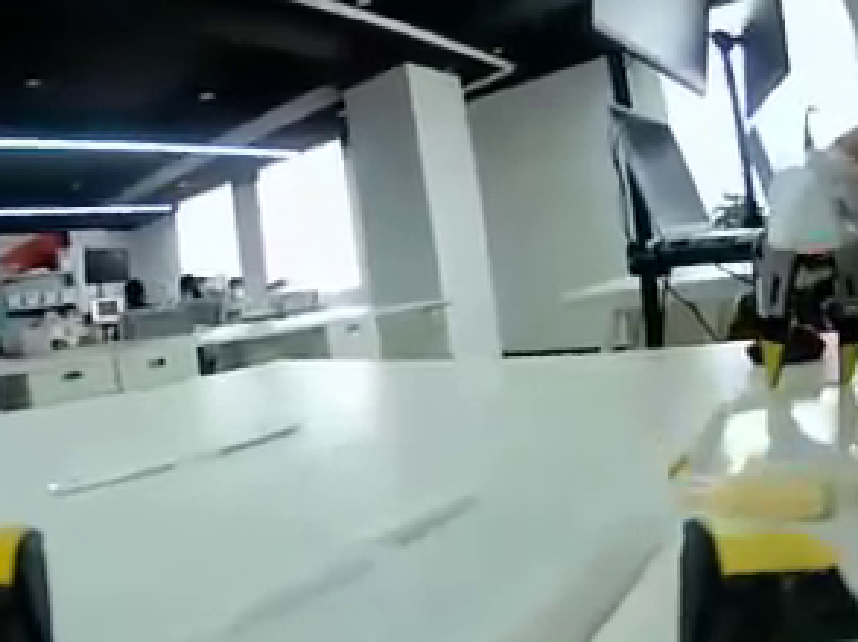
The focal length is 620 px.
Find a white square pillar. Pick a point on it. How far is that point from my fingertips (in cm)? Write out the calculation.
Where the fingertips would meet: pixel (343, 487), depth ≈ 12.4 cm
White square pillar: pixel (410, 135), depth ≈ 487.5 cm
Forward = object depth - fingertip depth = 487.5 - 12.4 = 475.1 cm
Right of the fingertips ≈ 44.1 cm
Down from the fingertips ≈ -97.1 cm
Total distance = √(forward² + right² + down²) = √(475.1² + 44.1² + (-97.1)²) = 486.9 cm
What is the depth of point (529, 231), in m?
5.54
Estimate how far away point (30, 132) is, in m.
4.97
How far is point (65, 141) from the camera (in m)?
5.27
